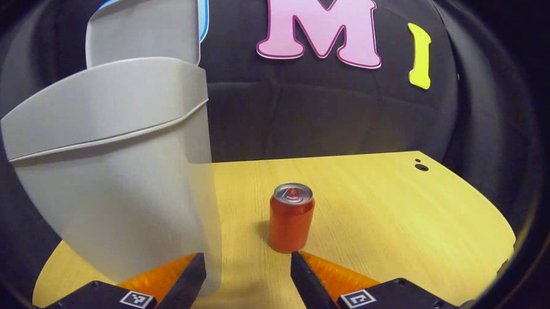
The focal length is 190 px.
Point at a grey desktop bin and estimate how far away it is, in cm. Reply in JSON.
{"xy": [115, 185], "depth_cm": 10.6}
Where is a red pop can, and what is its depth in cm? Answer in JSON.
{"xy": [291, 218], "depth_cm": 24.6}
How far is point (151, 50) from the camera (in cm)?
20.9
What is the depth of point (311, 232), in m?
0.32
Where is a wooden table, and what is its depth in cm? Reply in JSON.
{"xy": [395, 215], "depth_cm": 32.8}
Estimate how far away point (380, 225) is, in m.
0.31
